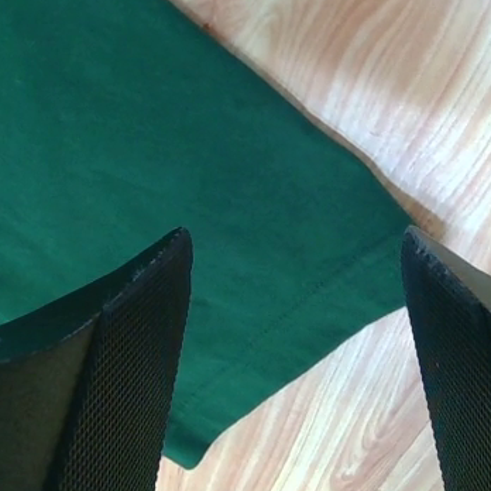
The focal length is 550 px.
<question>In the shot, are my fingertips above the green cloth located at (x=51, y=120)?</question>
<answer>No.</answer>
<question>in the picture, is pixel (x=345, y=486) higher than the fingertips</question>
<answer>No.</answer>
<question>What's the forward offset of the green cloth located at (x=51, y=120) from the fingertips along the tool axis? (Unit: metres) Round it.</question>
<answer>About 0.06 m.</answer>
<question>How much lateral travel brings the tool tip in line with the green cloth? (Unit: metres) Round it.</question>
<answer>Maybe 0.09 m left.</answer>
